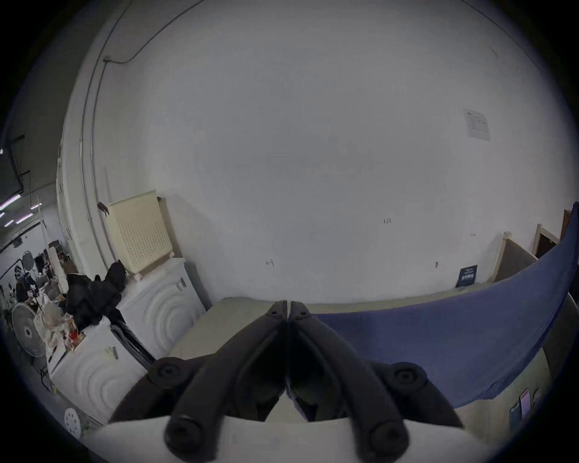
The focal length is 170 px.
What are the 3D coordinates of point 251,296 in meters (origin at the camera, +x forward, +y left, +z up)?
(1.082, 0.263, -0.432)

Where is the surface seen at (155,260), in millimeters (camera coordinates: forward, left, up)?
(878, 877, -184)

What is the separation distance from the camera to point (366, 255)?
808 mm

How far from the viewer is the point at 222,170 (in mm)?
831

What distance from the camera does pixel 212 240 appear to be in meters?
1.008

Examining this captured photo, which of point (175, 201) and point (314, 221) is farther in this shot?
point (175, 201)

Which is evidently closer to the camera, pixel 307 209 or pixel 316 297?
pixel 307 209

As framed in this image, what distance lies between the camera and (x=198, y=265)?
3.681 ft

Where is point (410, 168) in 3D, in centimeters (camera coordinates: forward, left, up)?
(62.1, -55.2, 29.0)

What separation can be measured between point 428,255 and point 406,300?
28.8 cm

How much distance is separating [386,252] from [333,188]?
0.419m

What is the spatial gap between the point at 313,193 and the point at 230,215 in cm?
47.1

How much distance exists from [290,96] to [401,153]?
1.868 feet

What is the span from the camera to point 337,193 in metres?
0.745

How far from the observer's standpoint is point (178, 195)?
96.0 cm

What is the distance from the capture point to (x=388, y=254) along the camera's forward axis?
2.556ft

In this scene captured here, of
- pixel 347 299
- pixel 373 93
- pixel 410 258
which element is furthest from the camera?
pixel 347 299

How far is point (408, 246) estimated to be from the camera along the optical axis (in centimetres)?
73.9

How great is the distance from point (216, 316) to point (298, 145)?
1.043 meters

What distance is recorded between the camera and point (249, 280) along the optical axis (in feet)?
3.407

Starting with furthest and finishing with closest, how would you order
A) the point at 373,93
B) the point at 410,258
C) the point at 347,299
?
the point at 347,299 → the point at 410,258 → the point at 373,93

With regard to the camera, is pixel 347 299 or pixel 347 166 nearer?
pixel 347 166

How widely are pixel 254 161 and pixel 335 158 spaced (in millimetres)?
380
